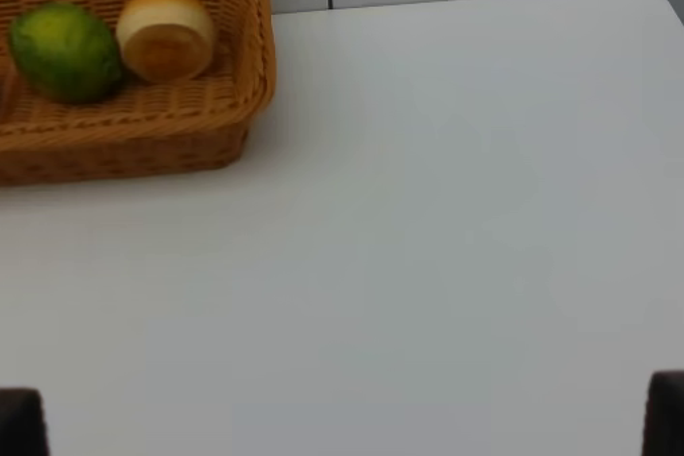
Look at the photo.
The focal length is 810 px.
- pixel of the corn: Corn not found.
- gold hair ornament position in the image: Not found.
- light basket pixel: x=91, y=149
